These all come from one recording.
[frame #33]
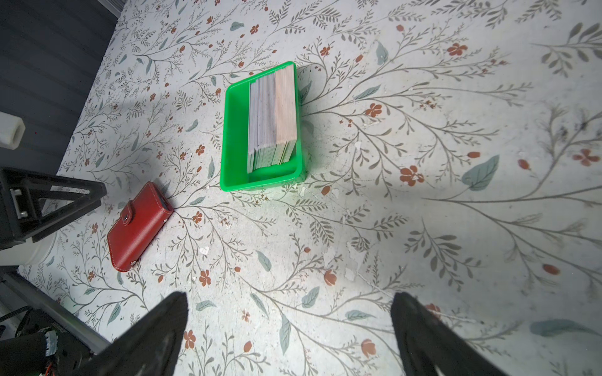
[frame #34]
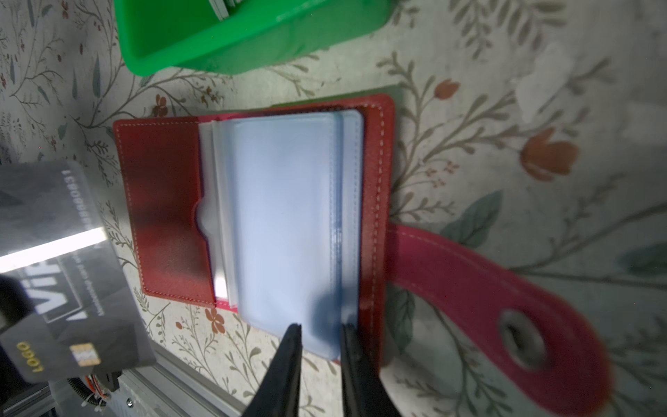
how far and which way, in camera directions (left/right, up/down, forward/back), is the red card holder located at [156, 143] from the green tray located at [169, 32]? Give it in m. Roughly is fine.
0.03 m left / 0.03 m down / 0.04 m forward.
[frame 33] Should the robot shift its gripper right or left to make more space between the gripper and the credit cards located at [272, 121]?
Right.
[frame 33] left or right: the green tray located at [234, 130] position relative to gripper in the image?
Left.
